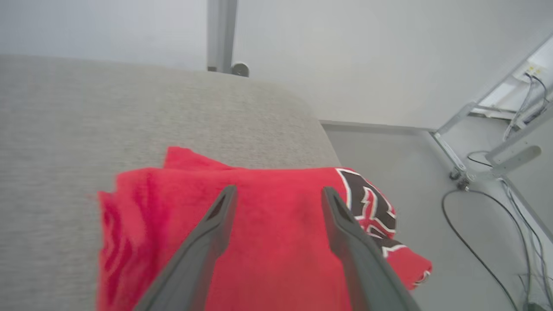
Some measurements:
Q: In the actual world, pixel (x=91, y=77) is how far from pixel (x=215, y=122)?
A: Straight line: 15.8 cm.
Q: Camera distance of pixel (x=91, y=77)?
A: Close to 24.4 cm.
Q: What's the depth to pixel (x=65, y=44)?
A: That's 34.6 cm.
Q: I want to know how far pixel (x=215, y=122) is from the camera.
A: It's about 24.3 cm away.
